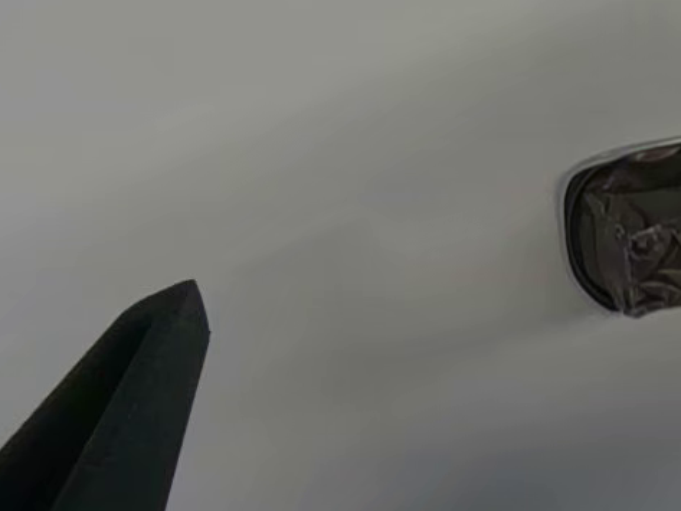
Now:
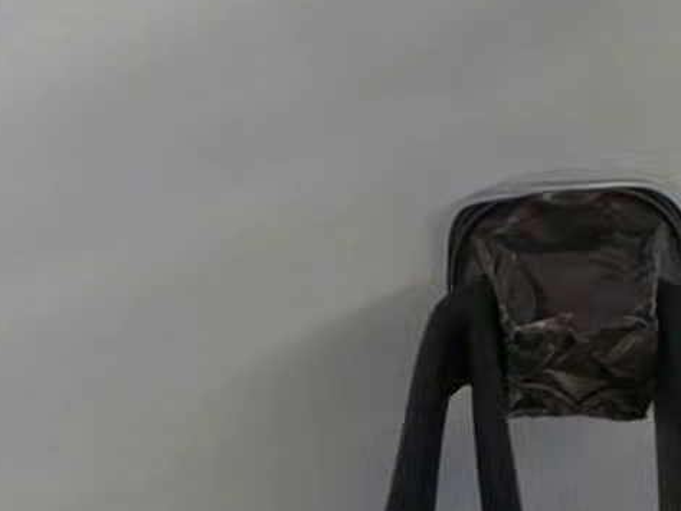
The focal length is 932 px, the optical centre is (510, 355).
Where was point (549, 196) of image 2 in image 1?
[639, 156]
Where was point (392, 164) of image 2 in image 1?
[504, 131]
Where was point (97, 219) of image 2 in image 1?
[253, 166]
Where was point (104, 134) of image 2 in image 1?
[271, 95]
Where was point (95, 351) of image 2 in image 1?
[233, 282]
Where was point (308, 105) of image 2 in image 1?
[442, 80]
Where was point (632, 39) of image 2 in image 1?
out of view
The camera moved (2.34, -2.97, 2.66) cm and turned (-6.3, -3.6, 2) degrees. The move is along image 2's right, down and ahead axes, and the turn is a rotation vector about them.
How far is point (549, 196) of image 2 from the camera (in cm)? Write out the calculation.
Match in image 1: (639, 156)
Lens distortion: small
Corrected for the turn = (639, 156) rotated by (6.3, 3.6, -2) degrees = (695, 37)
Shift in y = 37 - 196 = -159 px
Pixels from centre = 37 - 355 = -318 px
Depth = (focal length * move down - pixels from centre * move ahead) / shift = (932 * (-2.97) - (-318) * 2.66) / (-159) = (-2768.04 - (-845.88)) / (-159) = -1922.16 / (-159) = 12.1 cm
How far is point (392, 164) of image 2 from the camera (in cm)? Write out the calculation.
Match in image 1: (504, 131)
Lens distortion: small
Corrected for the turn = (504, 131) rotated by (6.3, 3.6, -2) degrees = (554, 18)
Shift in x = 554 - 392 = 162 px
Pixels from centre = 554 - 510 = 44 px
Depth = (focal length * move right - pixels from centre * move ahead) / shift = (932 * 2.34 - 44 * 2.66) / 162 = (2180.88 - 117.04) / 162 = 2063.84 / 162 = 12.7 cm
